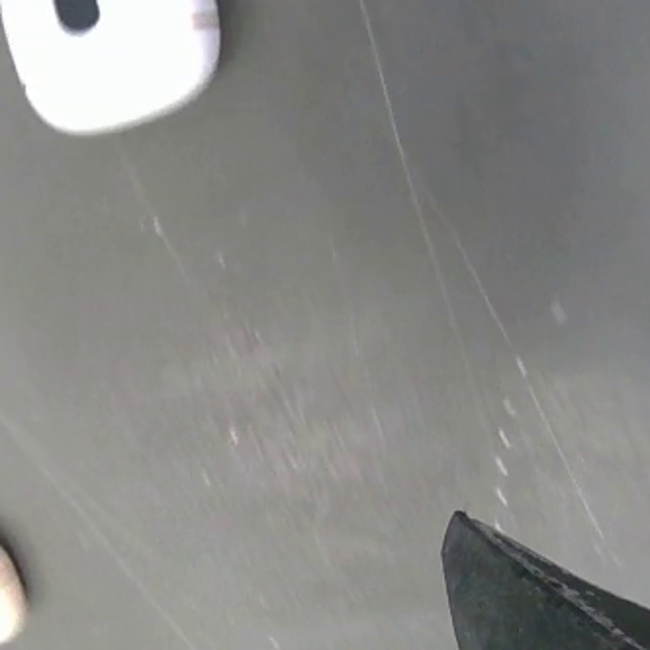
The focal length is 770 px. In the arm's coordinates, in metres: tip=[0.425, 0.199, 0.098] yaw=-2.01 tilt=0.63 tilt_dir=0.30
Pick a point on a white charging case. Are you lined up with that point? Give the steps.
White charging case: at (110, 30)
Spot straight below the gripper: (340, 401)
Offset right in the picture ~ -0.050 m
Offset up in the picture ~ 0.090 m
Picture right, in the arm's axes = (cos(yaw), sin(yaw)) = (cos(-2.01), sin(-2.01)) = (-0.425, -0.905)
Picture up, in the arm's axes = (-sin(yaw), cos(yaw)) = (0.905, -0.425)
Move = offset right * picture right + offset up * picture up = -0.050 * (-0.425, -0.905) + 0.090 * (0.905, -0.425) = (0.103, 0.007) m
New position = tip + move = (0.425, 0.199) + (0.103, 0.007) = (0.528, 0.206) m
Length of the move = sqrt(0.103**2 + 0.007**2) = 0.103 m
Lined up (within 0.02 m)? 0.103 >= 0.02, so no
